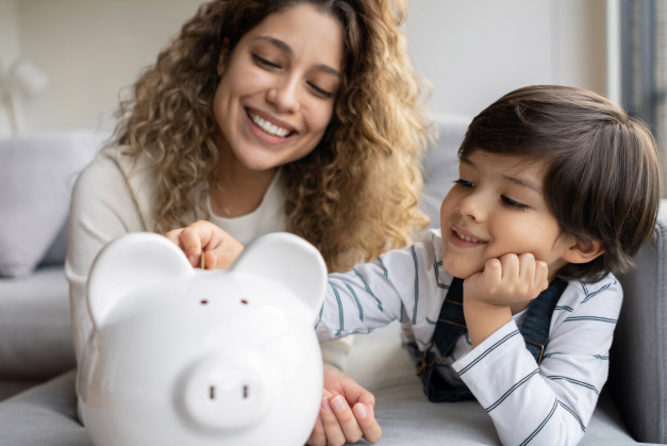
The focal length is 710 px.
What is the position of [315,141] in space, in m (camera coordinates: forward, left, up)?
(1.35, 0.03, 0.15)

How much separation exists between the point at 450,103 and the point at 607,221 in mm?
2734

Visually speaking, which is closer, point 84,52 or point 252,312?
point 252,312

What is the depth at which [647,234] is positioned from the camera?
0.95 meters

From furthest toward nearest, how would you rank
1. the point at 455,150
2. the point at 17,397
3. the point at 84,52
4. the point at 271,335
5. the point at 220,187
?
1. the point at 84,52
2. the point at 455,150
3. the point at 220,187
4. the point at 17,397
5. the point at 271,335

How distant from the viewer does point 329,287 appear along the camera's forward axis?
1065 mm

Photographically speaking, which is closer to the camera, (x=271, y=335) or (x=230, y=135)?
(x=271, y=335)

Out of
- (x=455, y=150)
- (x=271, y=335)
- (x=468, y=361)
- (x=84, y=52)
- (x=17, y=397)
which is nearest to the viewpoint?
(x=271, y=335)

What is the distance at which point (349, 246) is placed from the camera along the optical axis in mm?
1450

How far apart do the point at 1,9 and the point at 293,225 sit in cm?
381

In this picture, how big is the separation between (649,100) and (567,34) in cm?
77

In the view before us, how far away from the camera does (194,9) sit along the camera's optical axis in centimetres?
431

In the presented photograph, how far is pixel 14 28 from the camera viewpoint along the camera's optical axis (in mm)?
4562

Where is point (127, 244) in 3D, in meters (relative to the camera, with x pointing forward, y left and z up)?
(0.65, 0.18, -0.02)

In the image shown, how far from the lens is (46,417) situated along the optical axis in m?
1.06

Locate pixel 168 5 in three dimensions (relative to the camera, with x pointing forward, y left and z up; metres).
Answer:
(4.31, 0.98, 1.29)

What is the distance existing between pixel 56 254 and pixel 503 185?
1.80m

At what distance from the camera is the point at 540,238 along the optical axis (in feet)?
3.05

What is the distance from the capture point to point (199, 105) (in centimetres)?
142

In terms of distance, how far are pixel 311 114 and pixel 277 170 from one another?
247 mm

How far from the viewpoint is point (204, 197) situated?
141cm

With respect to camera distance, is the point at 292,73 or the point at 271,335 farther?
the point at 292,73

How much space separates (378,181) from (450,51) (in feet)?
7.69
